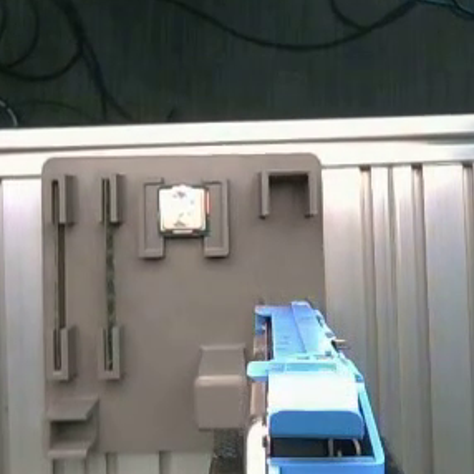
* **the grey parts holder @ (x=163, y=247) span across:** 7.9 inches
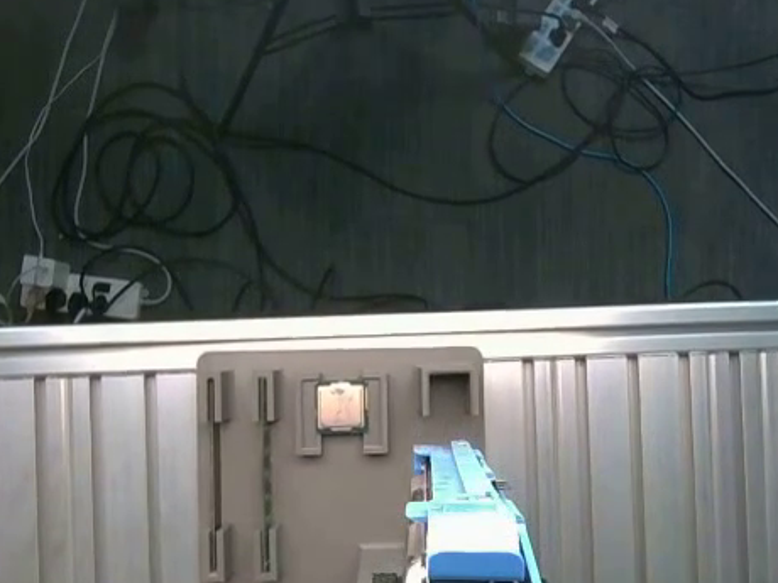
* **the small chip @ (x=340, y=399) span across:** 1.3 inches
